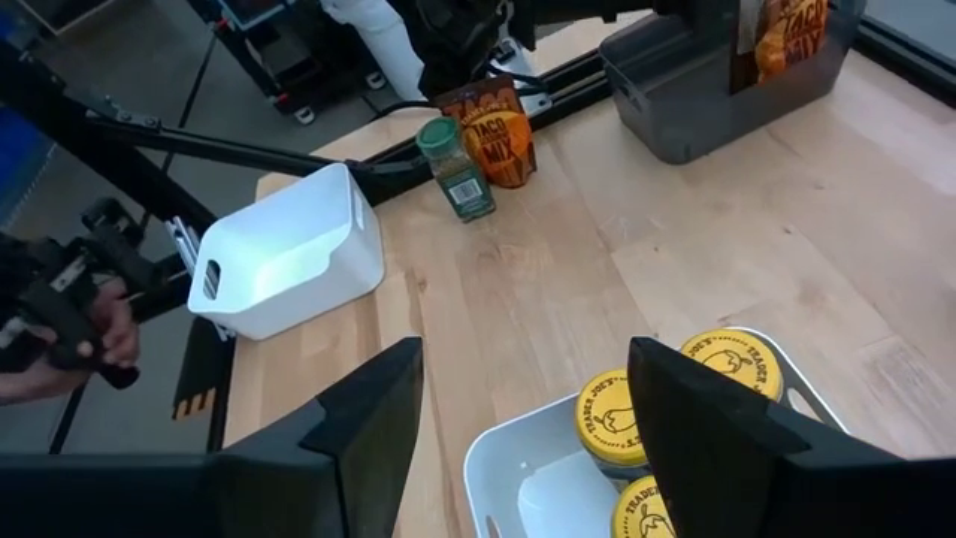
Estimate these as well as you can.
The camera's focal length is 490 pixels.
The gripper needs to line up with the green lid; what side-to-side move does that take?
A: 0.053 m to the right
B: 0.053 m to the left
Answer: B
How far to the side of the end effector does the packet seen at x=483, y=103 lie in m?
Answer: 0.010 m to the left
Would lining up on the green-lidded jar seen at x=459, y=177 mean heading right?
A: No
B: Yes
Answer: A
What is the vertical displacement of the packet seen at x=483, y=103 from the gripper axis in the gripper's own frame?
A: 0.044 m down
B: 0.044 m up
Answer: B
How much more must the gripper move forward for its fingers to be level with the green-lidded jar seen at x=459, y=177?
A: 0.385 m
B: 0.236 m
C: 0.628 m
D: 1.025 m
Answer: A
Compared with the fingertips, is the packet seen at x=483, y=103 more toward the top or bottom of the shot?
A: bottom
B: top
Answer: B
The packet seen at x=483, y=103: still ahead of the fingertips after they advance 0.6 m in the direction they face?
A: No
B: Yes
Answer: A
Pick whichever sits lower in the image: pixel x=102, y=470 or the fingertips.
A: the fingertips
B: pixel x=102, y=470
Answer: B
